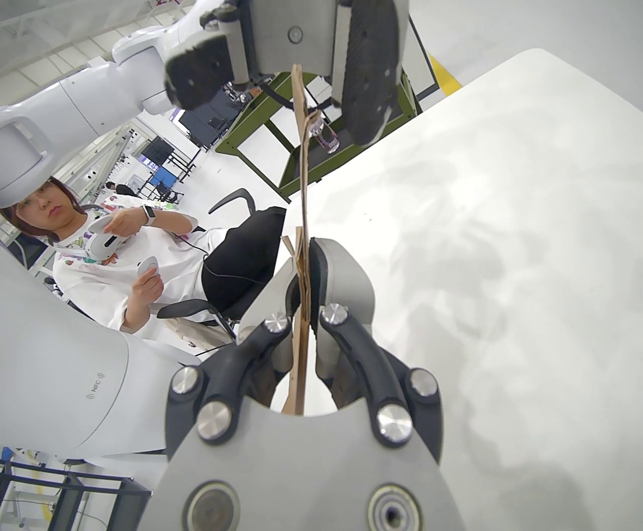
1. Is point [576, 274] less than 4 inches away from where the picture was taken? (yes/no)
No.
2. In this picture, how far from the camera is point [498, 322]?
Maybe 23 centimeters.
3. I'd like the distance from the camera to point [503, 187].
I'd say 29 centimeters.
